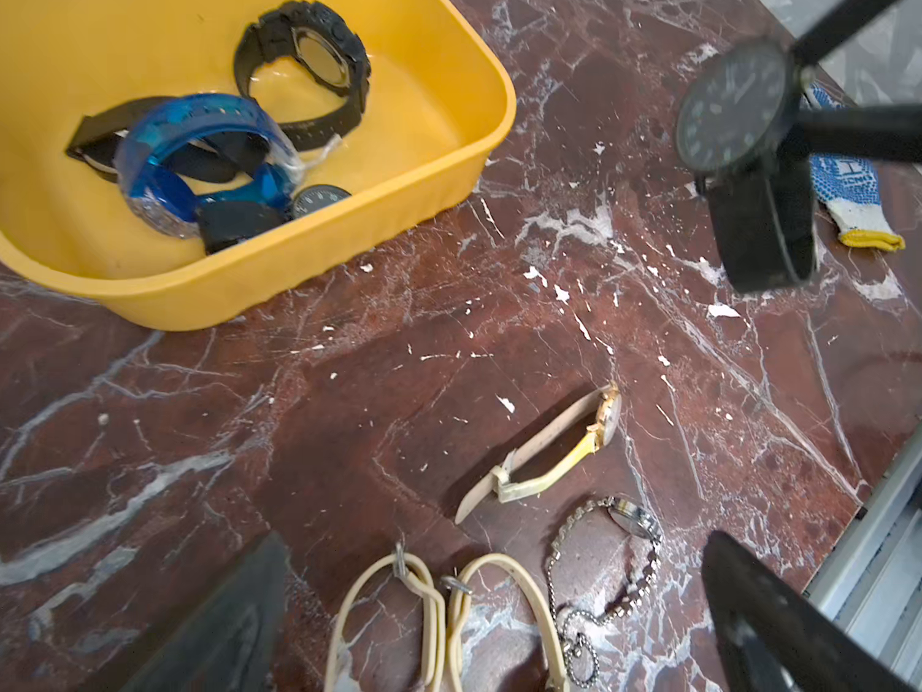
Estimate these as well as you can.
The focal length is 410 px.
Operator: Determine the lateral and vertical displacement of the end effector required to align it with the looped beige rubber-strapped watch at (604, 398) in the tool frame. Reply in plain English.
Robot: In the gripper's own frame, pointing the fingers straight at the looped beige rubber-strapped watch at (604, 398) calls for a shift of 60 mm right and 52 mm down.
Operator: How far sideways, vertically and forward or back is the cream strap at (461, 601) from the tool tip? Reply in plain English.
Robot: 16 mm left, 99 mm down and 49 mm forward, gripper frame.
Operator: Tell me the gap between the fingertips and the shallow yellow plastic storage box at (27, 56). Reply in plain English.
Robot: The gap is 297 mm.
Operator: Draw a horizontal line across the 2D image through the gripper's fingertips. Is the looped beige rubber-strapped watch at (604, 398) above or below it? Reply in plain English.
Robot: In the 2D image, the looped beige rubber-strapped watch at (604, 398) is above the gripper's fingertips.
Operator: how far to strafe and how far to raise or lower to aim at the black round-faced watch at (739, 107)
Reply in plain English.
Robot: Shift it 77 mm right and 86 mm up.
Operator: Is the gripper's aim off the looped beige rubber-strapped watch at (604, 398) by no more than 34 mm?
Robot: No.
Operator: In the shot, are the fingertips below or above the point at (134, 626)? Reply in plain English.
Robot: In the shot, the fingertips are above the point at (134, 626).
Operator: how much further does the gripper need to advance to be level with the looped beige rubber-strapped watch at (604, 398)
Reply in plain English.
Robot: 125 mm along the approach axis.
